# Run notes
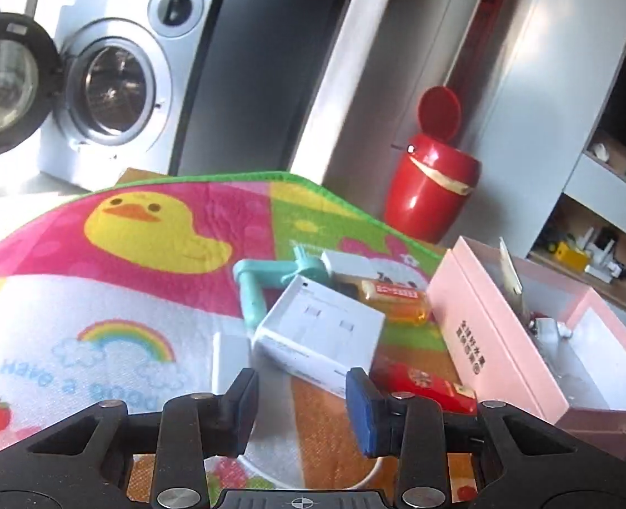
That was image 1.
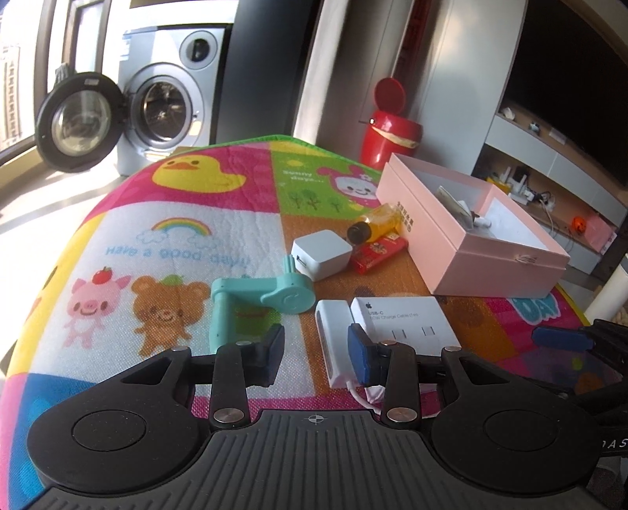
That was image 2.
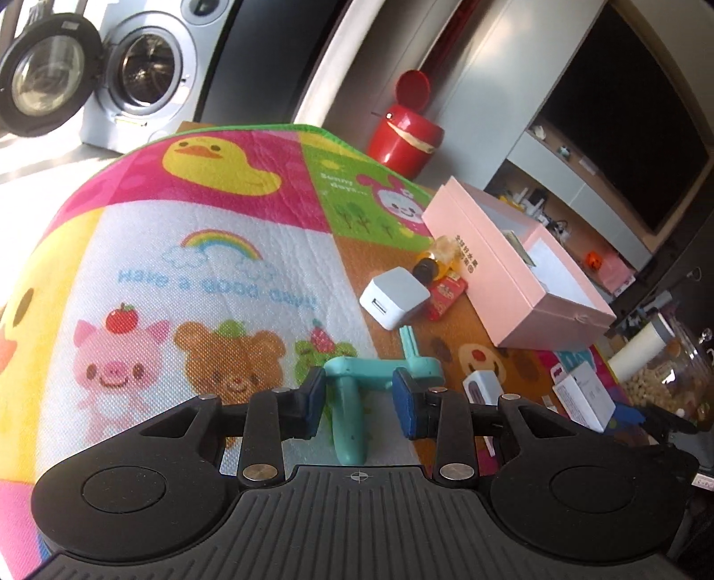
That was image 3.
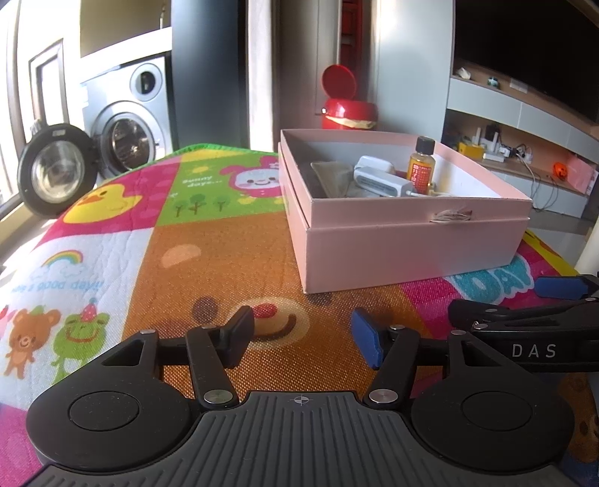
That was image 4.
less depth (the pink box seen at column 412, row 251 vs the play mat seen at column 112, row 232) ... the pink box
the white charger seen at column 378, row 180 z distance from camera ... 26 cm
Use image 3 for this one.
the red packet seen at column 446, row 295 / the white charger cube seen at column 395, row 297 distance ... 8 cm
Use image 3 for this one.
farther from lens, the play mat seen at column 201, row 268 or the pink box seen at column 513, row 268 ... the pink box
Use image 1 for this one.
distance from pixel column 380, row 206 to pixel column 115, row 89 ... 104 cm
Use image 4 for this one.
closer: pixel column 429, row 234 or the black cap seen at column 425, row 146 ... pixel column 429, row 234
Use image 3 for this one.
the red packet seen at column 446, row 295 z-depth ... 28 cm
